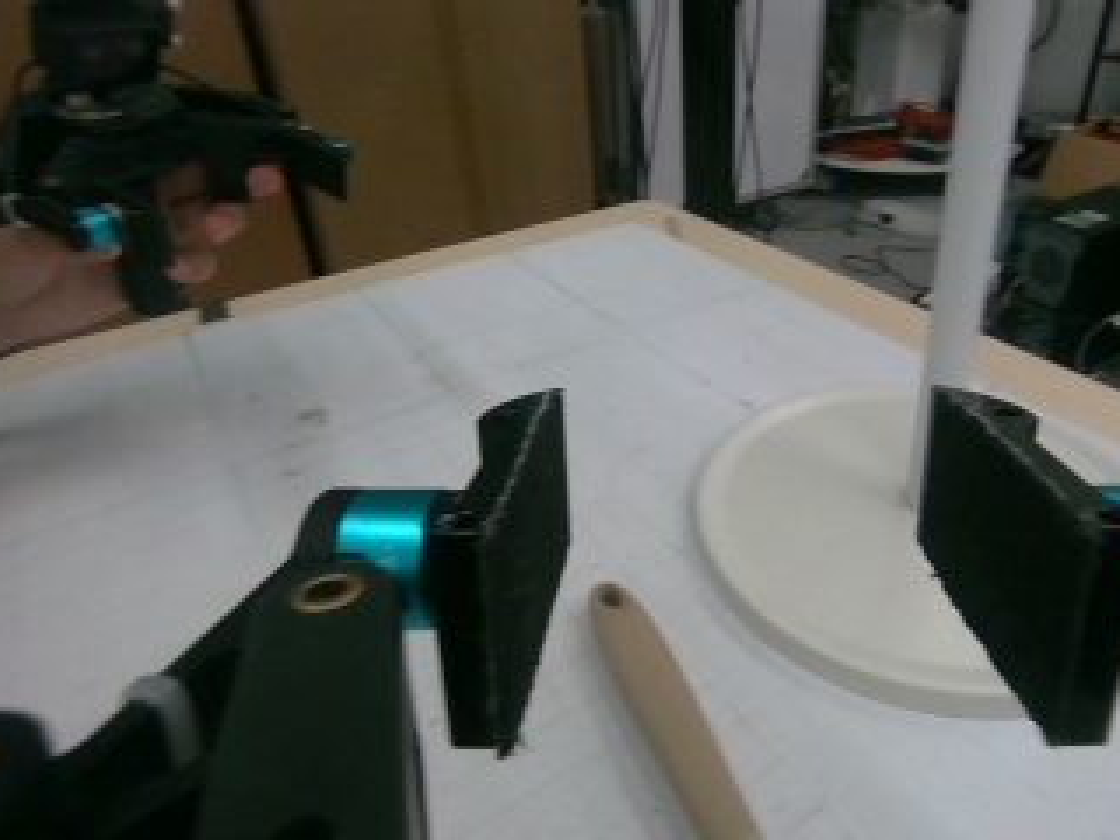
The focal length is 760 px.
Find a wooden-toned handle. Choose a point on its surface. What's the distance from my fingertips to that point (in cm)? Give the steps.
Where the fingertips would meet: pixel (727, 463), depth ~ 11.2 cm
Wooden-toned handle: pixel (638, 656), depth ~ 26.3 cm
Ahead = object depth - fingertip depth = 26.3 - 11.2 = 15.1 cm
Right of the fingertips ~ -1.9 cm
Down from the fingertips ~ 7.6 cm
Distance = sqrt(ahead**2 + right**2 + down**2) = sqrt(15.1**2 + (-1.9)**2 + 7.6**2) = 17.0 cm
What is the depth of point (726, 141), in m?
1.48
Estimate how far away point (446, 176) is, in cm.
190.4
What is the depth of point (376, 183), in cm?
181.3
